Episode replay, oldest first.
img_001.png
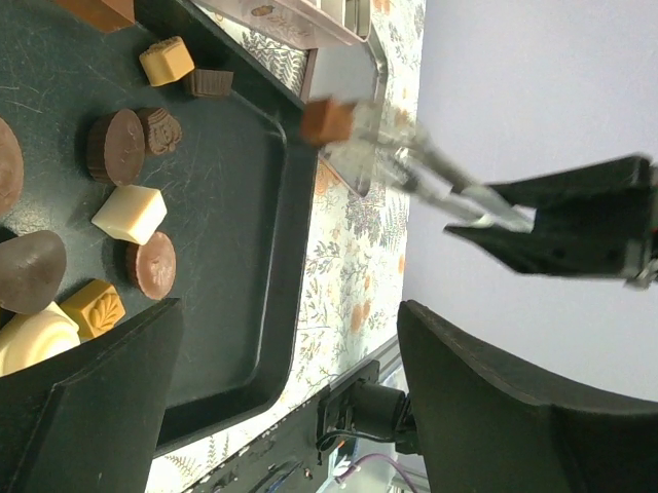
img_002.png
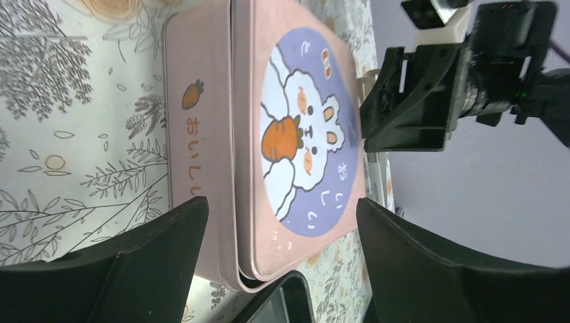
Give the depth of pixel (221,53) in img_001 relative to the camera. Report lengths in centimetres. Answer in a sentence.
The photo places pixel (221,53) in img_001 at a depth of 26.0 cm.
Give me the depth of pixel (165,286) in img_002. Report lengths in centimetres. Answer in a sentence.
From where the picture was taken, pixel (165,286) in img_002 is about 9.6 cm away.
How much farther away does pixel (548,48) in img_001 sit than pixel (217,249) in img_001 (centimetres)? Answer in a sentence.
The front-to-back separation from pixel (217,249) in img_001 back to pixel (548,48) in img_001 is 45.2 cm.
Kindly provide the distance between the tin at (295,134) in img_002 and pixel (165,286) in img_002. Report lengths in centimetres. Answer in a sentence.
The tin at (295,134) in img_002 and pixel (165,286) in img_002 are 13.6 cm apart.
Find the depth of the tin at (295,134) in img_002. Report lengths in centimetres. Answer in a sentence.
Seen from the camera, the tin at (295,134) in img_002 lies at a depth of 20.7 cm.
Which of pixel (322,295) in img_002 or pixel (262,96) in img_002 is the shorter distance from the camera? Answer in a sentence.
In the depth comparison of pixel (322,295) in img_002 and pixel (262,96) in img_002, the closer one is pixel (262,96) in img_002.
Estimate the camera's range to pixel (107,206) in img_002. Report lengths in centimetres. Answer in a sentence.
In camera coordinates, pixel (107,206) in img_002 has a depth of 15.7 cm.
